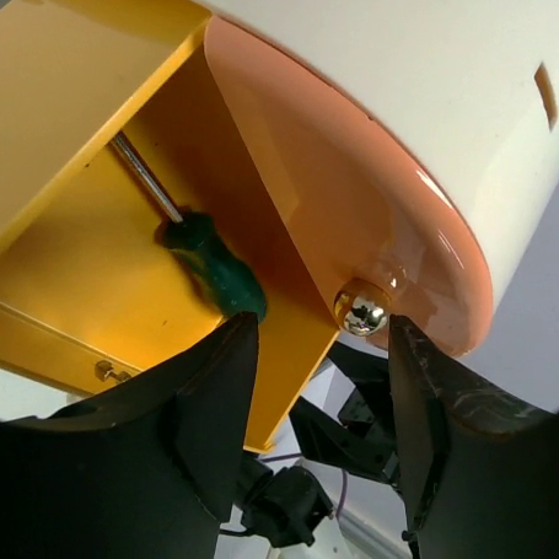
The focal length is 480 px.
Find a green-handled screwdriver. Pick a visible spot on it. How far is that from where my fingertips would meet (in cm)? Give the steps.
Where the fingertips would meet: at (322, 323), depth ≈ 14.9 cm
Green-handled screwdriver: at (227, 279), depth ≈ 24.7 cm
Forward = object depth - fingertip depth = 24.7 - 14.9 = 9.8 cm
Right of the fingertips ≈ -5.2 cm
Down from the fingertips ≈ -1.1 cm
Distance = sqrt(forward^2 + right^2 + down^2) = sqrt(9.8^2 + (-5.2)^2 + (-1.1)^2) = 11.1 cm
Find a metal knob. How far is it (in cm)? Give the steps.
Pixel: (361, 310)
Edges: (350, 332), (373, 286)
Size in the image = sqrt((373 - 350)^2 + (332 - 286)^2) = 51 px
True size ≈ 2.1 cm
Distance from the camera = focal length * true size / size in the image = 480 * 2.1 / 51 = 19.8 cm
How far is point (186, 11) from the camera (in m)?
0.12
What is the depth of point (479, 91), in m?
0.13
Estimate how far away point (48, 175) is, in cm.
10.4
